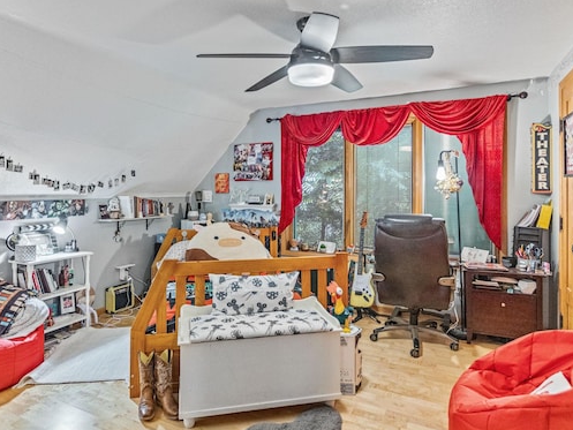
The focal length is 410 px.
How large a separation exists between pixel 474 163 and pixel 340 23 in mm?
2235

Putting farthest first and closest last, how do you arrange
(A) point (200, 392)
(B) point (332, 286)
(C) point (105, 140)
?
(C) point (105, 140)
(B) point (332, 286)
(A) point (200, 392)

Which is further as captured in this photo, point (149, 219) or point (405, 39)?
point (149, 219)

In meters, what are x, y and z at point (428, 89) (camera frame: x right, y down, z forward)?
(1.38, -1.22, 4.14)

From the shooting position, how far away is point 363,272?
440 centimetres

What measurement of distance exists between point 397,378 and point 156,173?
129 inches

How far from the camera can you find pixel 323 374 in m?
2.40

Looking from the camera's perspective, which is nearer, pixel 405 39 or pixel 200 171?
pixel 405 39

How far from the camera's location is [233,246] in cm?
410

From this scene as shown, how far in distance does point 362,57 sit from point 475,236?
100 inches

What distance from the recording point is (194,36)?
2.57 m

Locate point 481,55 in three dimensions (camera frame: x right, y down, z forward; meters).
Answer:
(1.44, -1.18, 3.17)

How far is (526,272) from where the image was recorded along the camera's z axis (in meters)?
3.46

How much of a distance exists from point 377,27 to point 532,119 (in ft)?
7.01

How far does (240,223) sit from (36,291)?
2272 millimetres

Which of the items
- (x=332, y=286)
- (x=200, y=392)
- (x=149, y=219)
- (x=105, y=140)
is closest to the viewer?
(x=200, y=392)

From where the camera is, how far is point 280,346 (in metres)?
2.31

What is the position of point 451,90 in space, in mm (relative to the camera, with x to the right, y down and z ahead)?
(1605, -1216, 4155)

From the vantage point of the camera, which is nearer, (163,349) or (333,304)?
(163,349)

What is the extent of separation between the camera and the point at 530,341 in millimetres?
2066

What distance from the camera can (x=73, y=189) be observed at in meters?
3.83

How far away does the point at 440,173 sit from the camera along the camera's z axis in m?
3.92

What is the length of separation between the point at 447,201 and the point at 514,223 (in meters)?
0.62
